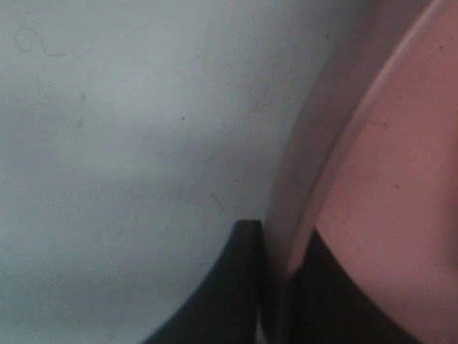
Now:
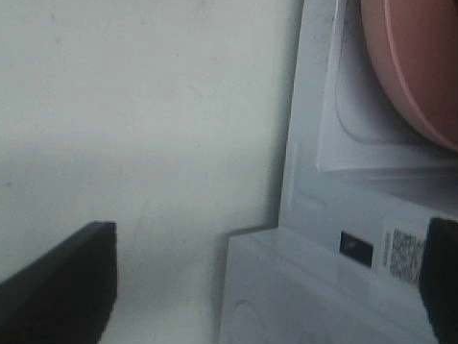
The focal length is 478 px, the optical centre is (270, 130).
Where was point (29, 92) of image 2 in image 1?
[30, 174]
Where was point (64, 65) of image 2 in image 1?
[80, 150]
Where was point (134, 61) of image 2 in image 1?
[161, 157]
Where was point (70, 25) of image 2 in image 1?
[100, 108]
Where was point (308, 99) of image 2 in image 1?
hidden
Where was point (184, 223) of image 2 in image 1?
hidden
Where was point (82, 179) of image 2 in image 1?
[62, 277]
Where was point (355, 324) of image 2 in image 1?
out of view
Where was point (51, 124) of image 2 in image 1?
[45, 212]
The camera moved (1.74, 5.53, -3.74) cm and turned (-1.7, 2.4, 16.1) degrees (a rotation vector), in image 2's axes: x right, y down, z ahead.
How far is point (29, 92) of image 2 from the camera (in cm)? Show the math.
Match in image 1: (30, 174)
Lens distortion: small
Without the rotation = (30, 174) rotated by (1.7, -2.4, -16.1) degrees = (26, 229)
Disparity in y = 229 - 92 = 137 px
Pixels from centre = 229 - 130 = 99 px
Depth = (focal length × move down - pixels from centre × move ahead) / disparity = (478 × 5.53 - 99 × (-3.74)) / 137 = (2643.34 - (-370.26)) / 137 = 3013.6 / 137 = 22.0 cm
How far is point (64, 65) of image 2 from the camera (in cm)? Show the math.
Match in image 1: (80, 150)
Lens distortion: small
Without the rotation = (80, 150) rotated by (1.7, -2.4, -16.1) degrees = (68, 192)
Disparity in y = 192 - 65 = 127 px
Pixels from centre = 192 - 130 = 62 px
Depth = (focal length × move down - pixels from centre × move ahead) / disparity = (478 × 5.53 - 62 × (-3.74)) / 127 = (2643.34 - (-231.88)) / 127 = 2875.22 / 127 = 22.6 cm
